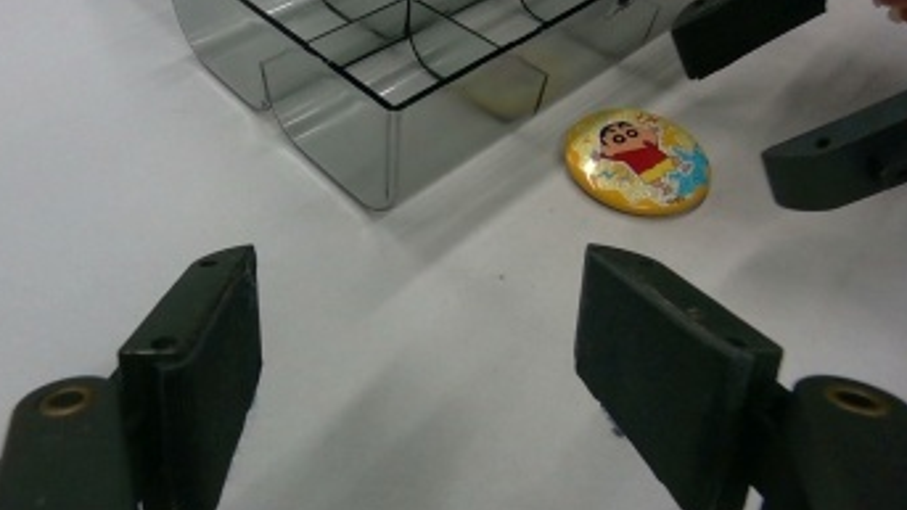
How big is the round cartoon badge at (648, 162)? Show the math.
Physical size ≈ 4.3 cm
Opposite edges: (567, 162), (707, 162)
Apparent size = 707 - 567 = 140 px
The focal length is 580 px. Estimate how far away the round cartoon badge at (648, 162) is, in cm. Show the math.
Depth = focal length · physical size / apparent size = 580 · 4.3 / 140 = 17.8 cm
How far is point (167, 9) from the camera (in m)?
0.246
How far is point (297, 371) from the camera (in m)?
0.140
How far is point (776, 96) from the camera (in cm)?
20.5
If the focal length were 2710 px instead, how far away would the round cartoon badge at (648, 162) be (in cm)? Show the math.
Depth = focal length · physical size / apparent size = 2710 · 4.3 / 140 = 83.2 cm
